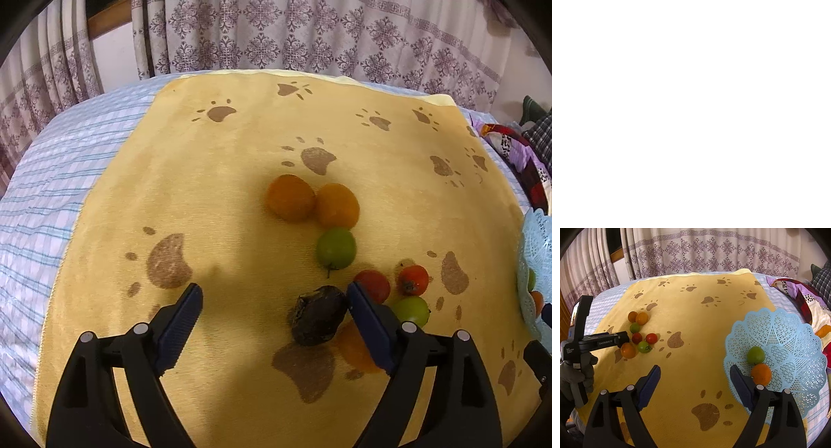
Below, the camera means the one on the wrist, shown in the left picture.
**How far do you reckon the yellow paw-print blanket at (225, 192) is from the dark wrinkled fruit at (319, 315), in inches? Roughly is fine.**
About 5 in apart.

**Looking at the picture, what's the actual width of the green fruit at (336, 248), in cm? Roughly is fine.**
Close to 3 cm.

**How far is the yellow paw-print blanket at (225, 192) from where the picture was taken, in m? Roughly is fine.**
Maybe 0.18 m.

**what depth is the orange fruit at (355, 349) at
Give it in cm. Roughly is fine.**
Roughly 10 cm from the viewpoint.

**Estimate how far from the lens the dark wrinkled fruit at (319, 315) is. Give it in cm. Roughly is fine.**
11 cm or so.

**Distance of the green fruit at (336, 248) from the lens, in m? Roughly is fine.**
The camera is 0.14 m from the green fruit at (336, 248).

